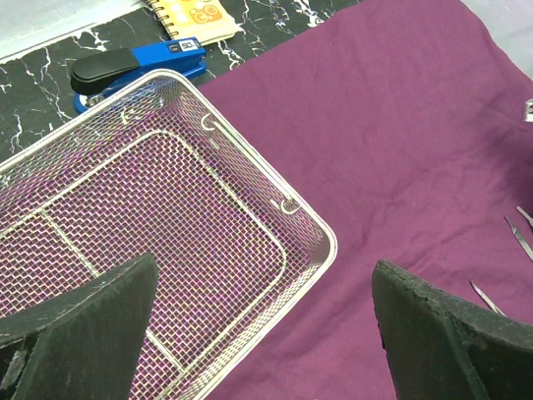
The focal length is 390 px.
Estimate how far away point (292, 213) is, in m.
0.364
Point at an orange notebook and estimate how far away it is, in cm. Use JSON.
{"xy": [187, 6], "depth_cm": 46.4}
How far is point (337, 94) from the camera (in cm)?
49.1
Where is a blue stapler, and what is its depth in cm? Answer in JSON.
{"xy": [103, 73], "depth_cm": 36.7}
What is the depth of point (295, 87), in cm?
47.9
